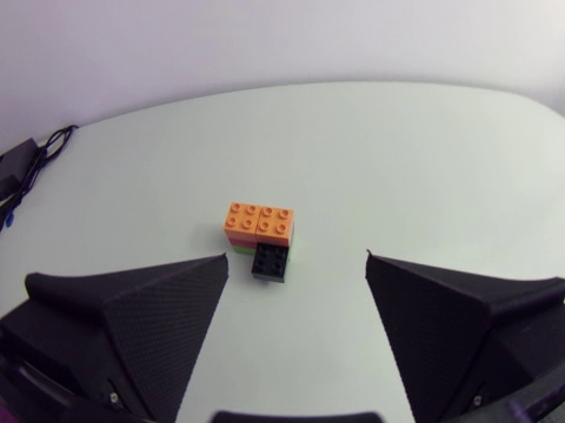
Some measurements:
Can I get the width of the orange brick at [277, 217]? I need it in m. 0.032
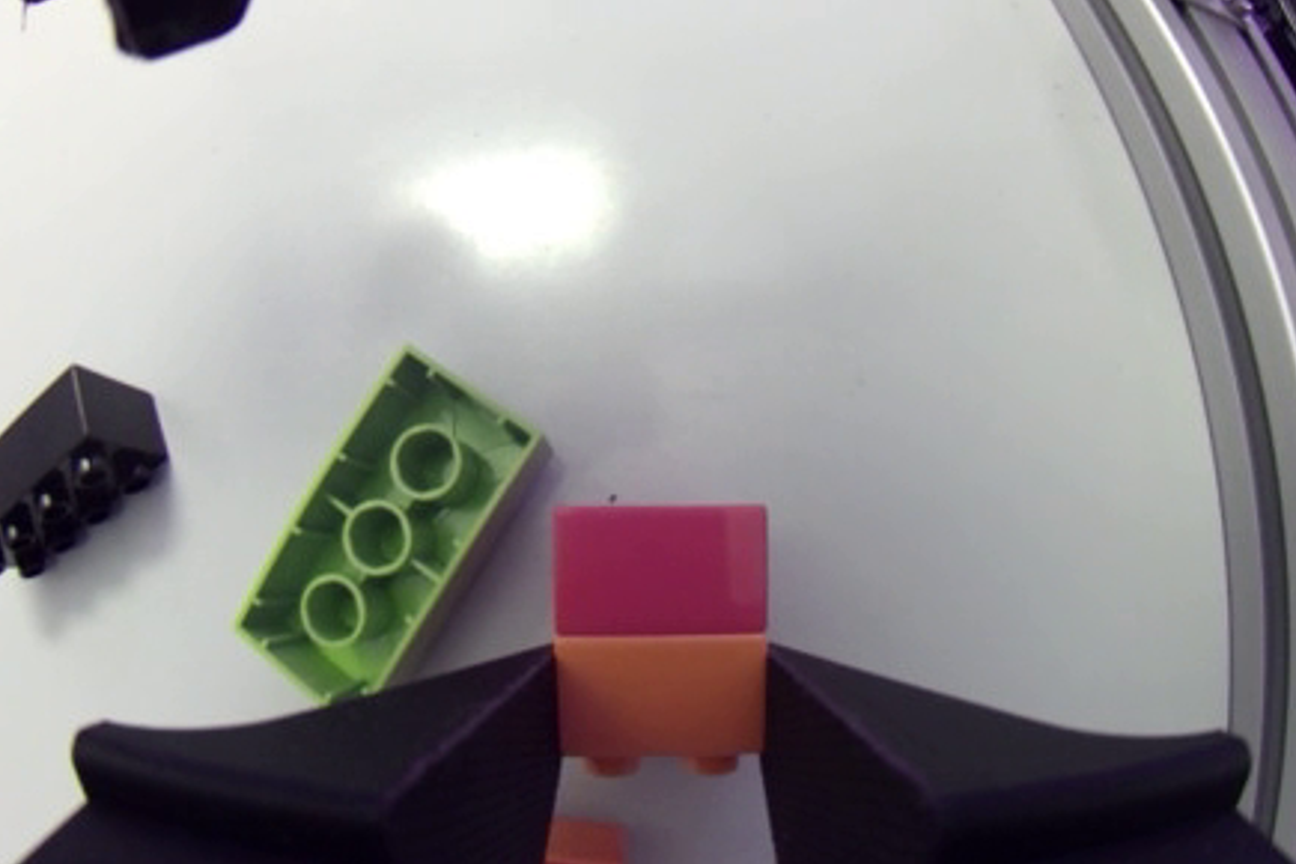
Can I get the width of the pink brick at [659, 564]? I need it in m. 0.020
